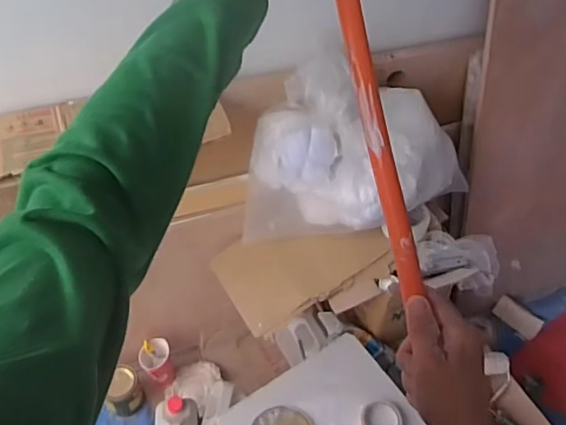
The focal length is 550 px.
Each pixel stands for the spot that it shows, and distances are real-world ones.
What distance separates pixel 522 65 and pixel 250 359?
118.1 cm

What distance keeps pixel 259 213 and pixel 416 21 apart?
2.390 feet

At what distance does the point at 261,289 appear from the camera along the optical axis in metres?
1.430

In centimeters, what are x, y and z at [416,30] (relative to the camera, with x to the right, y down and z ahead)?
(38.7, -53.1, 161.9)

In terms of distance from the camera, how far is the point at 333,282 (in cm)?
138.8

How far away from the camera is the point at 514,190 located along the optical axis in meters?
1.716

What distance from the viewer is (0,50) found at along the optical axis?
1.276m

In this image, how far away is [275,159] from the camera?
4.206 feet

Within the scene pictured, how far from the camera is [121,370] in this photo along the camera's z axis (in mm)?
1559

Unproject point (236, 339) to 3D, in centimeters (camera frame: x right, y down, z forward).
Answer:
(-14.8, 40.6, 175.3)

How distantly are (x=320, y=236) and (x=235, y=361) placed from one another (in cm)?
59.8

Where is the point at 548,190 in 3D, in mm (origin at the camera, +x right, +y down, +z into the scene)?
(846, -70, 1772)

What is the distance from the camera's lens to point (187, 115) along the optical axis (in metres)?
0.392

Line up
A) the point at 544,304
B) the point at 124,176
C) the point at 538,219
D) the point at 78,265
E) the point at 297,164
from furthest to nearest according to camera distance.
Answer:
the point at 544,304 → the point at 538,219 → the point at 297,164 → the point at 124,176 → the point at 78,265

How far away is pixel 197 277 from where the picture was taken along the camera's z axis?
167.3 cm

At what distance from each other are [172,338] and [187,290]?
0.496ft

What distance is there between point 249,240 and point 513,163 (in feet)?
2.740

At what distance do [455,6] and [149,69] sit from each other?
1367 millimetres

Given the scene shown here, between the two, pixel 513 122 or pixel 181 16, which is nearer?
pixel 181 16

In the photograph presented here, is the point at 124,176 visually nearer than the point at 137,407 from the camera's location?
Yes

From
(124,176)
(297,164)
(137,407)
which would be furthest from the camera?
(137,407)

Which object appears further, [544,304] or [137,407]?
[544,304]

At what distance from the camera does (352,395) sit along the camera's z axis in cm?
128.5
